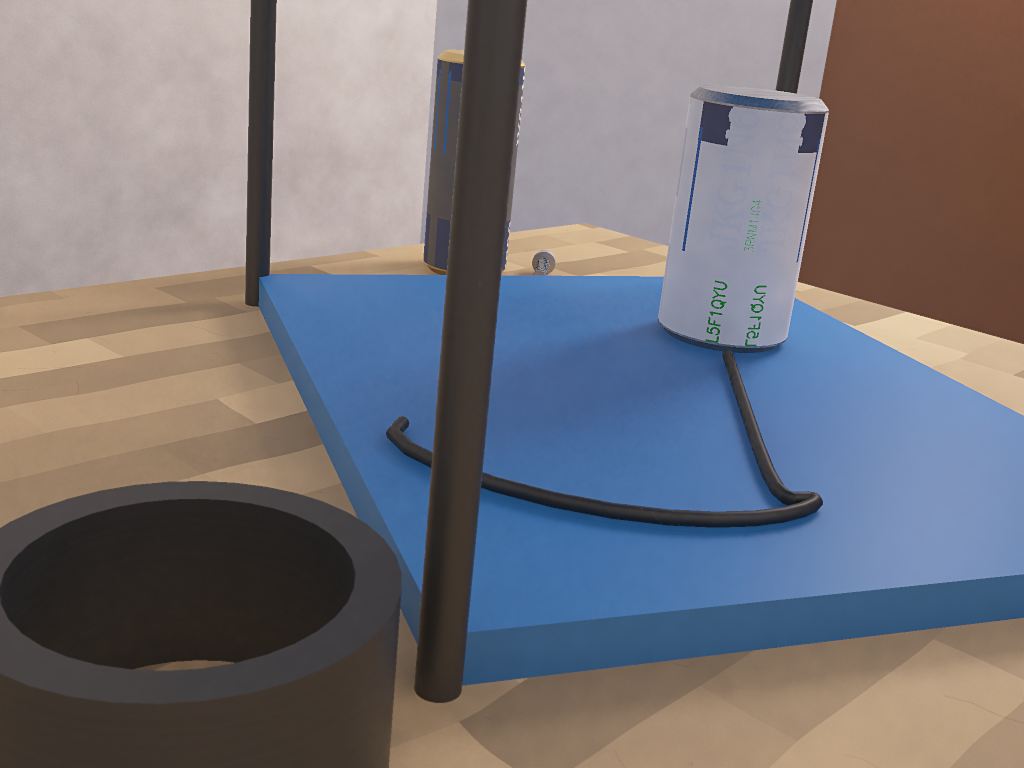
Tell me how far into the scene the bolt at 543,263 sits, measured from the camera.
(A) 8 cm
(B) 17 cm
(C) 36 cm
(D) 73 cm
D
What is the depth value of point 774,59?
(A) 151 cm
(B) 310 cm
B
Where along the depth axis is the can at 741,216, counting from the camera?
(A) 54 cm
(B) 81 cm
A
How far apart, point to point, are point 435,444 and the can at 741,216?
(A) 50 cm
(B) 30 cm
B
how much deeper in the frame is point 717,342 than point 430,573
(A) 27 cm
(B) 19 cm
A
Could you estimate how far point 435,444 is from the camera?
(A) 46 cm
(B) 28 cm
B
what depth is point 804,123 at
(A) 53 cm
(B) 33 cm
A
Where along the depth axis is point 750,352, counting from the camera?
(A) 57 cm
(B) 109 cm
A
